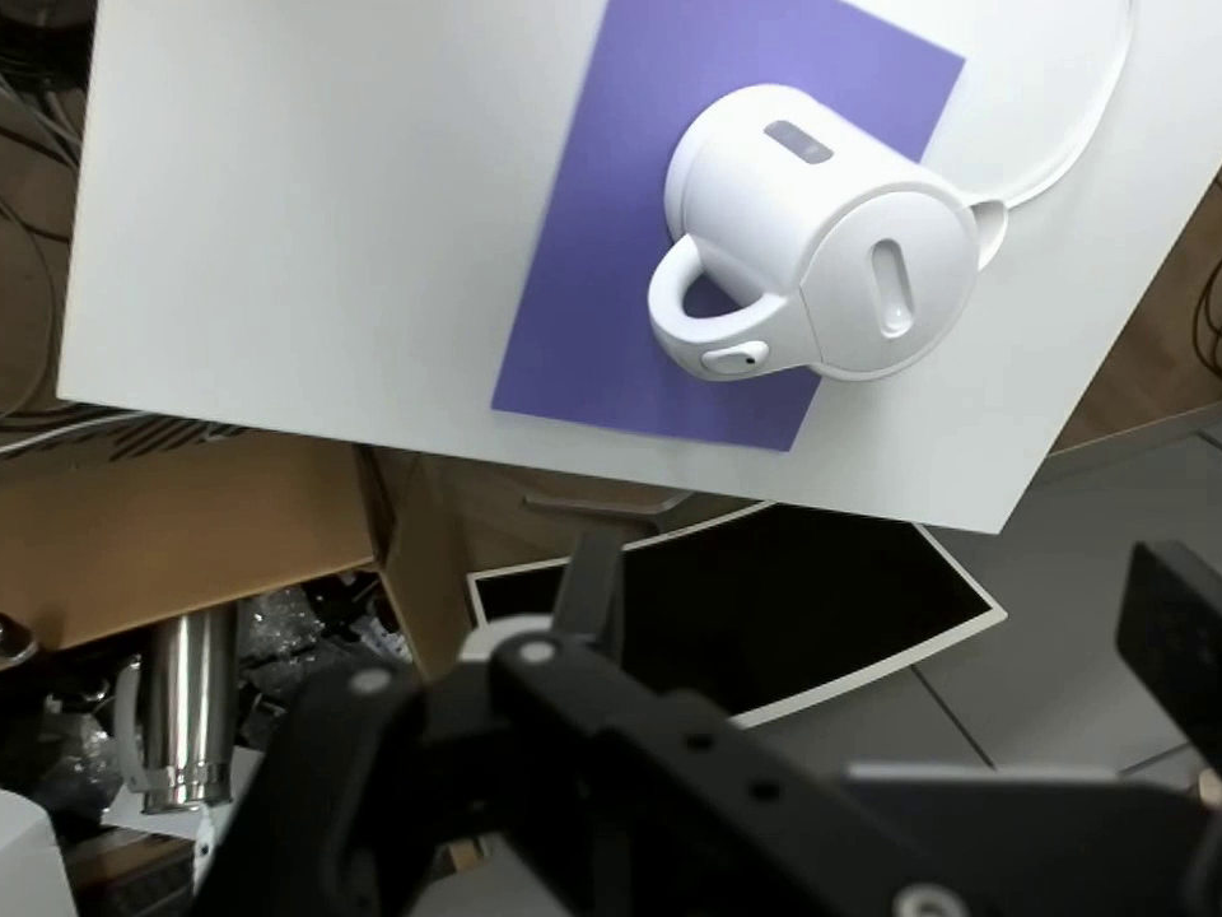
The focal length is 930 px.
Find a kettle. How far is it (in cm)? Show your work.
Position in the image: (761, 191)
Edges: (736, 380), (871, 136)
Size in the image = √((871 - 736)² + (380 - 136)²) = 279 px
Actual size ≈ 15.4 cm
Distance from the camera = focal length · actual size / size in the image = 930 · 15.4 / 279 = 51.3 cm
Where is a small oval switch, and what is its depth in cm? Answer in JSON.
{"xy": [735, 357], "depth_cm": 50.8}
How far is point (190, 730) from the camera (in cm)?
95.7
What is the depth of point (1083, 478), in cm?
194.1
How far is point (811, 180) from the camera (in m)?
0.493
